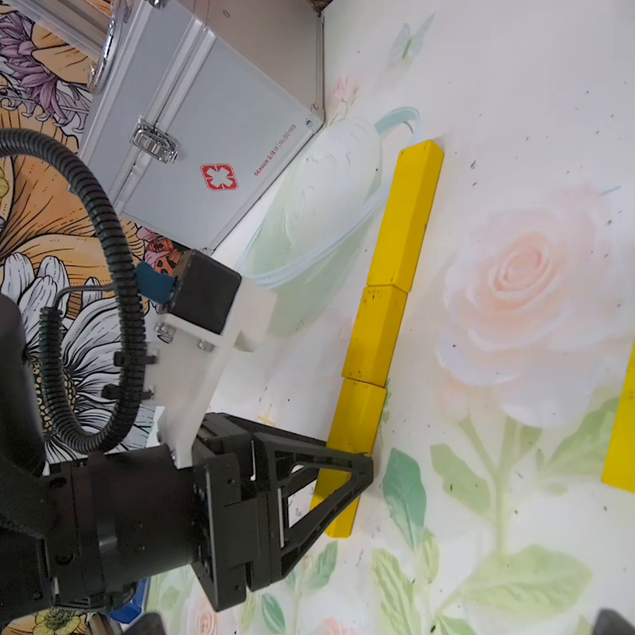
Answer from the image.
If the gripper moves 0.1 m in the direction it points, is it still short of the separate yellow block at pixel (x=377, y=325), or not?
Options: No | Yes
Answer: Yes
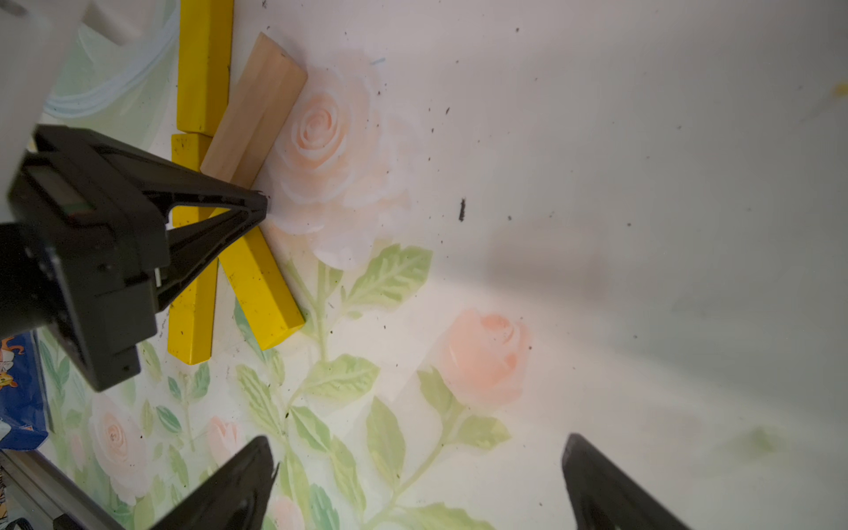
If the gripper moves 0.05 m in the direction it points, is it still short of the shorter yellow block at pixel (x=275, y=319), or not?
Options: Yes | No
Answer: Yes
